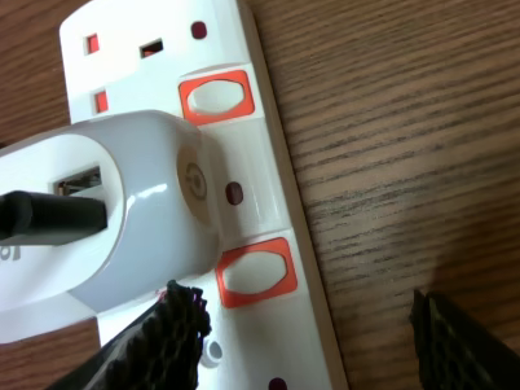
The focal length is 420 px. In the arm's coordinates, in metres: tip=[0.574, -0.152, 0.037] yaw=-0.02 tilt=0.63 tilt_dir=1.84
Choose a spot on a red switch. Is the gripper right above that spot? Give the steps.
Red switch: pixel (252, 272)
Going straight down, the gripper lands at: (344, 288)
Error right in the picture ≈ -0.023 m
Error up in the picture ≈ 0.006 m
Picture right, in the arm's axes = (cos(yaw), sin(yaw)) = (cos(-0.02), sin(-0.02)) = (1.000, -0.020)
Picture up, in the arm's axes = (-sin(yaw), cos(yaw)) = (0.020, 1.000)
Move = error right · picture right + error up · picture up = -0.023 · (1.000, -0.020) + 0.006 · (0.020, 1.000) = (-0.023, 0.006) m
New position = tip + move = (0.574, -0.152) + (-0.023, 0.006) = (0.551, -0.146) m
Distance to move = √((-0.023)² + 0.006²) = 0.024 m
Lined up (within 0.02 m)? 0.024 ≥ 0.02, so no
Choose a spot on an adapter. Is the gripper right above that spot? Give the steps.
Adapter: pixel (150, 205)
Going straight down, the gripper lands at: (344, 288)
Error right in the picture ≈ -0.034 m
Error up in the picture ≈ 0.023 m
Picture right, in the arm's axes = (cos(yaw), sin(yaw)) = (cos(-0.02), sin(-0.02)) = (1.000, -0.020)
Picture up, in the arm's axes = (-sin(yaw), cos(yaw)) = (0.020, 1.000)
Move = error right · picture right + error up · picture up = -0.034 · (1.000, -0.020) + 0.023 · (0.020, 1.000) = (-0.034, 0.024) m
New position = tip + move = (0.574, -0.152) + (-0.034, 0.024) = (0.540, -0.128) m
Distance to move = √((-0.034)² + 0.024²) = 0.042 m
Lined up (within 0.02 m)? 0.042 ≥ 0.02, so no
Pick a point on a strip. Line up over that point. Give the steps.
Strip: pixel (294, 354)
Going straight down, the gripper lands at: (344, 288)
Error right in the picture ≈ -0.011 m
Error up in the picture ≈ -0.015 m
Picture right, in the arm's axes = (cos(yaw), sin(yaw)) = (cos(-0.02), sin(-0.02)) = (1.000, -0.020)
Picture up, in the arm's axes = (-sin(yaw), cos(yaw)) = (0.020, 1.000)
Move = error right · picture right + error up · picture up = -0.011 · (1.000, -0.020) + (-0.015) · (0.020, 1.000) = (-0.011, -0.015) m
New position = tip + move = (0.574, -0.152) + (-0.011, -0.015) = (0.563, -0.167) m
Distance to move = √((-0.011)² + (-0.015)²) = 0.019 m
Lined up already (within 0.02 m)? 0.019 < 0.02, so yes
